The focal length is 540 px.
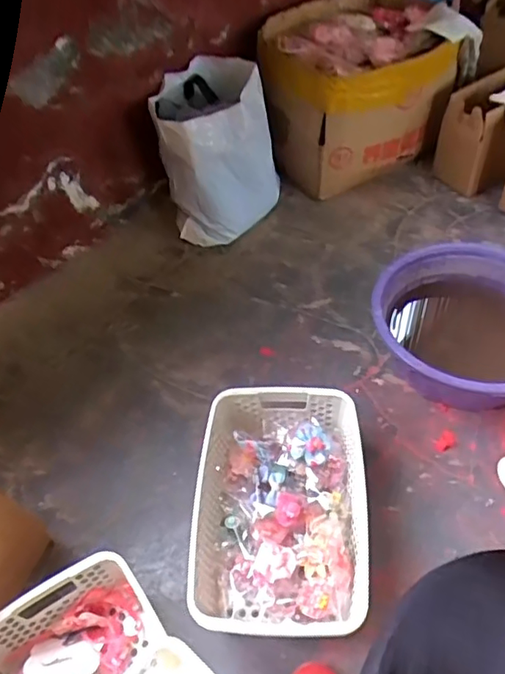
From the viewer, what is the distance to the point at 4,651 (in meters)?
0.617

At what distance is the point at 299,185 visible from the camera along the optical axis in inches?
49.67

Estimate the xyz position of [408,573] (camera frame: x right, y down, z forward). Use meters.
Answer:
(0.199, 0.301, 0.688)

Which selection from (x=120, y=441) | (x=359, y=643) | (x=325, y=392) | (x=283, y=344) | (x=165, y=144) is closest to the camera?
(x=359, y=643)

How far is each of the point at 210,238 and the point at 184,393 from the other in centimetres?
39.1

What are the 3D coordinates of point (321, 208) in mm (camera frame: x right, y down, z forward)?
(151, -281, 1180)

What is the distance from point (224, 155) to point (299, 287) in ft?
0.939

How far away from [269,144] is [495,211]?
1.601 ft

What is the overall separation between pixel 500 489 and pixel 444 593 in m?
0.528

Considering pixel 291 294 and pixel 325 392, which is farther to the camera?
pixel 291 294

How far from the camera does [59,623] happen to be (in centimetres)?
64.2

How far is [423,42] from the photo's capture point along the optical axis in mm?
1159

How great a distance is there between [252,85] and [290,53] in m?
0.142

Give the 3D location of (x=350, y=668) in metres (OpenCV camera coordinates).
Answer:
(0.110, 0.372, 0.607)

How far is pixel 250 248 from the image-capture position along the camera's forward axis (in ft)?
3.705

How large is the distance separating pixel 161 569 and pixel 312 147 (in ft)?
2.843

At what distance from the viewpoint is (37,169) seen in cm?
97.9

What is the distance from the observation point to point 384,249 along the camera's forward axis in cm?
109.0

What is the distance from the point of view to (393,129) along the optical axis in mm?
1130

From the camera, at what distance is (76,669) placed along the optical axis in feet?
2.008

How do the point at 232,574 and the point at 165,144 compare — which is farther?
the point at 165,144

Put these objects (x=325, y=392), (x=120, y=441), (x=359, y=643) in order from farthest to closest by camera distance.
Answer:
(x=120, y=441), (x=325, y=392), (x=359, y=643)

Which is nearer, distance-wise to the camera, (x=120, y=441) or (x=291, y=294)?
(x=120, y=441)
